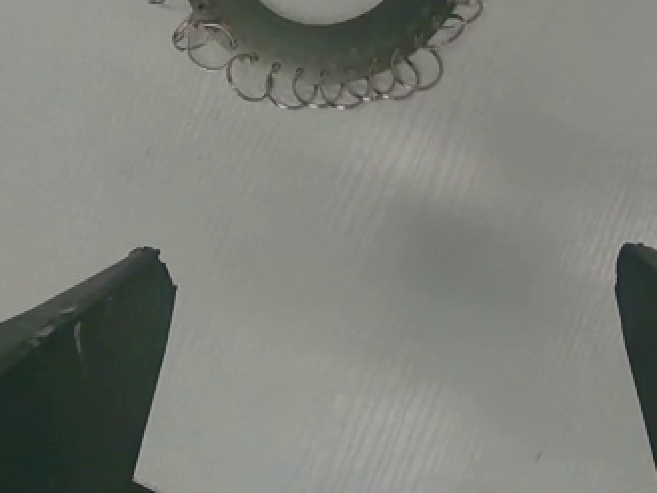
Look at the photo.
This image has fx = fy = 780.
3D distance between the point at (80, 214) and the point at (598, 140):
0.24 m
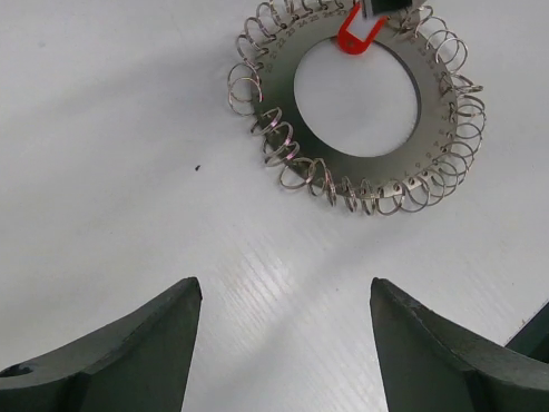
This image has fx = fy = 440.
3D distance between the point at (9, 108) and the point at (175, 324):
0.19 m
